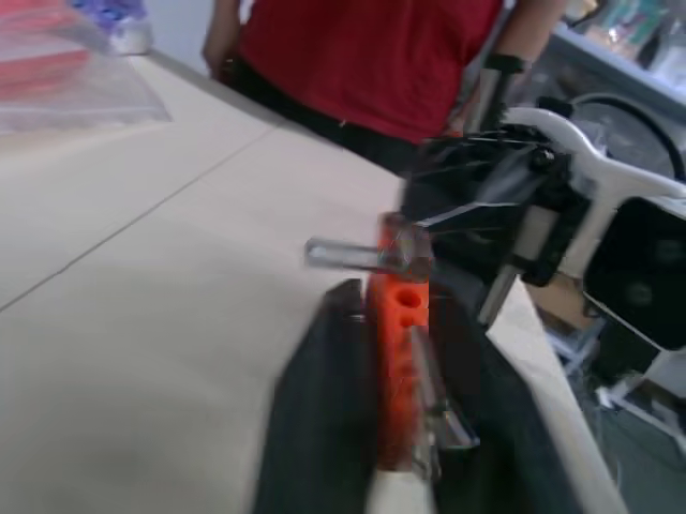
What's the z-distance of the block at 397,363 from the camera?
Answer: 6.7 cm
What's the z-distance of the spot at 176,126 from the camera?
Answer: 43.3 cm
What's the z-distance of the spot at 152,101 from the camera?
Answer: 41.2 cm
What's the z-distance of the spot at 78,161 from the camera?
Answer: 31.1 cm
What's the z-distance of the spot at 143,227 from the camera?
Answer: 28.4 cm
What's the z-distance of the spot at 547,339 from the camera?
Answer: 44.1 cm
